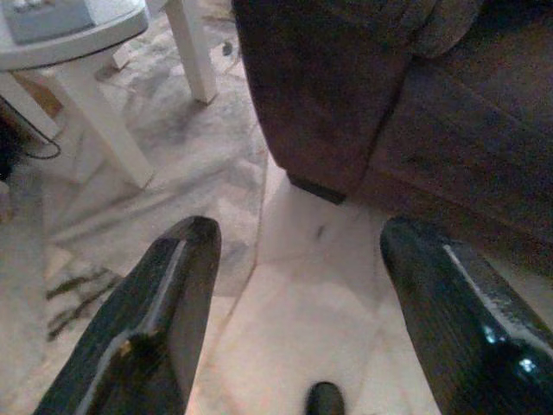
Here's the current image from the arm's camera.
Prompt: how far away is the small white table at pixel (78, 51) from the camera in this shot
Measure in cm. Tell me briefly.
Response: About 47.2 cm from the camera.

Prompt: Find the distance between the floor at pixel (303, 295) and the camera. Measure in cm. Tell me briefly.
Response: Estimated at 70.3 cm.

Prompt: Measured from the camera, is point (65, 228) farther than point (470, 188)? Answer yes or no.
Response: Yes.

